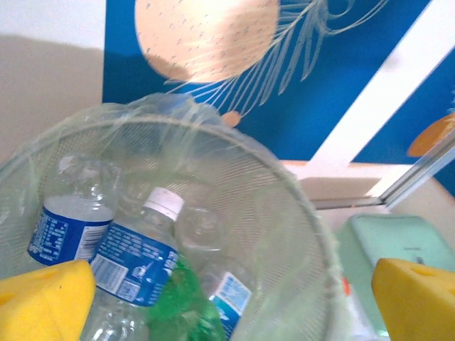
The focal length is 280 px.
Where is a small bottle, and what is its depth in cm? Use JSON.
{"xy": [133, 263], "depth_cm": 20.3}
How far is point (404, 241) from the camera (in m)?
0.59
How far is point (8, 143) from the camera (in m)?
0.36
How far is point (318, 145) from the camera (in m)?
0.57
